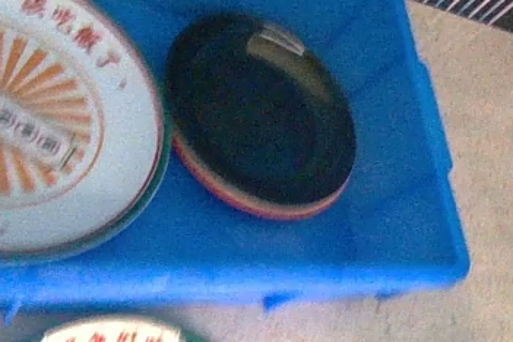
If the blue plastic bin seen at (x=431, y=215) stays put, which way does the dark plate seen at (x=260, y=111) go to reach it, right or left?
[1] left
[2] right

2

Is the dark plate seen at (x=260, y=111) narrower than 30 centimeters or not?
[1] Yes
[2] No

1

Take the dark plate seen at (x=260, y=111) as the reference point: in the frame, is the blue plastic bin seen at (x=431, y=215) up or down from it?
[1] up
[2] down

2

